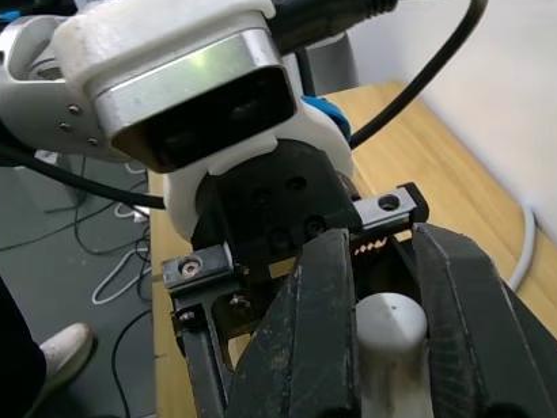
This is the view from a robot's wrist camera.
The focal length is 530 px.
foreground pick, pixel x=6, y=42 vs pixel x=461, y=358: pixel x=461, y=358
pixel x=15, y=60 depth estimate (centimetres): 22.9
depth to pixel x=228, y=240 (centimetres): 14.8
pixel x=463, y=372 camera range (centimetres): 6.5
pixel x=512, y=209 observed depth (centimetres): 41.3
